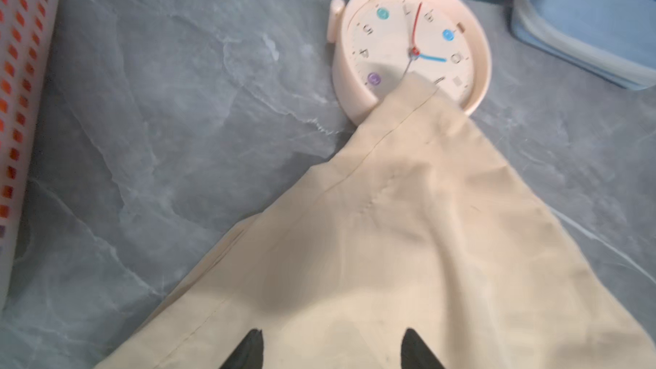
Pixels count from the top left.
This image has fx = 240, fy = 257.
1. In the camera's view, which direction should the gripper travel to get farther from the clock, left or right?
Left
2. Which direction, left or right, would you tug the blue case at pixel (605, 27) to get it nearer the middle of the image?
Left
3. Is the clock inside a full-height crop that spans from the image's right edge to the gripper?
Yes
